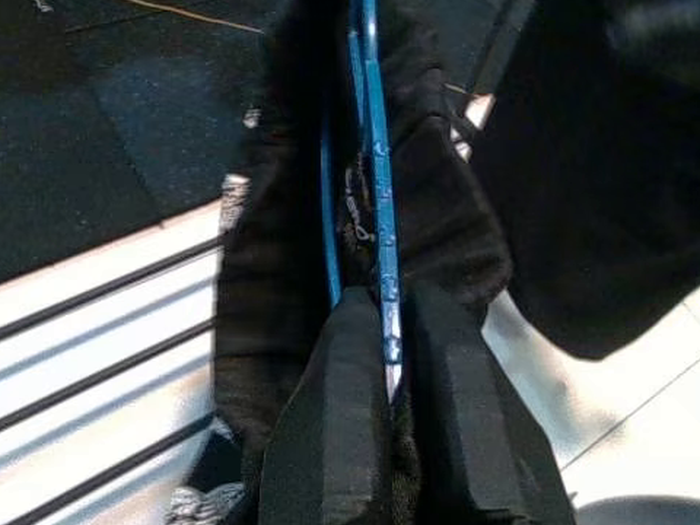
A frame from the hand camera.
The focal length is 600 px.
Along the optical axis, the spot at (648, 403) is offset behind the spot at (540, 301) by 14.2 centimetres.
